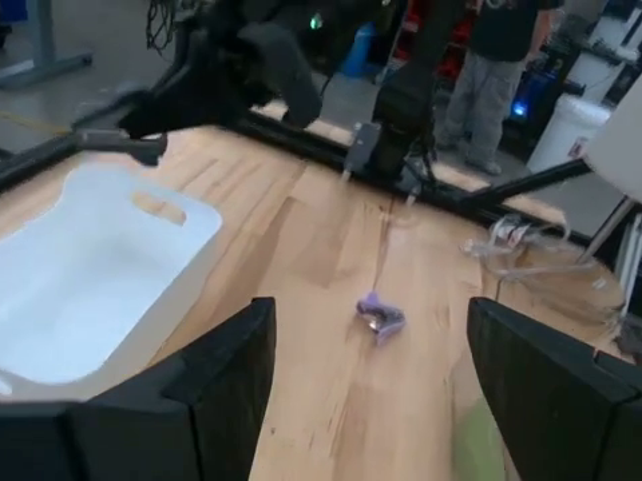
measured depth of the spot at 292,315 - 0.422m
measured depth of the spot at 15,357 - 0.313m
measured depth of the spot at 7,302 - 0.346m
measured depth of the spot at 516,214 - 0.692m
measured depth of the spot at 594,413 - 0.061m
